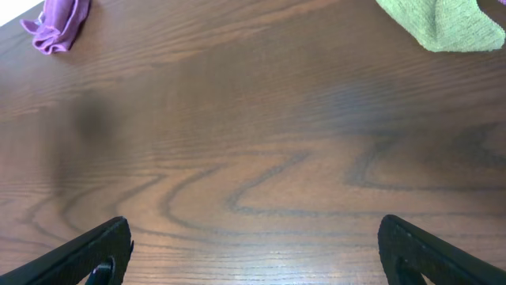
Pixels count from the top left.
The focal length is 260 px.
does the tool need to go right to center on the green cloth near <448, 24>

Yes.

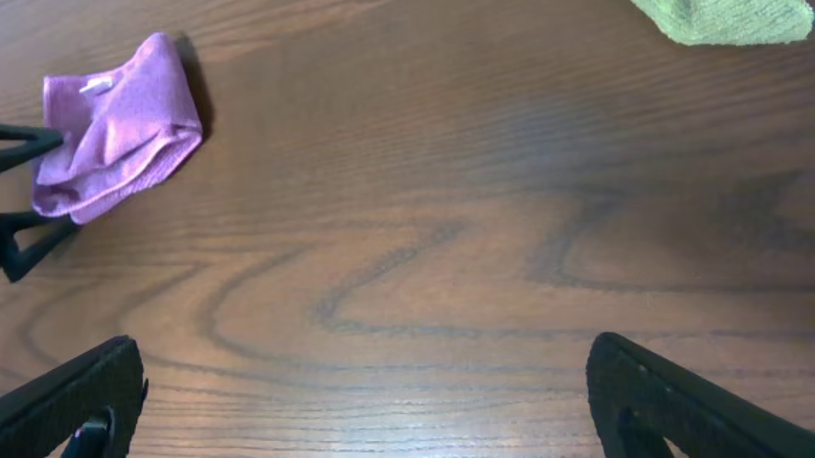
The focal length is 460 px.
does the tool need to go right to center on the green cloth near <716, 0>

Yes.

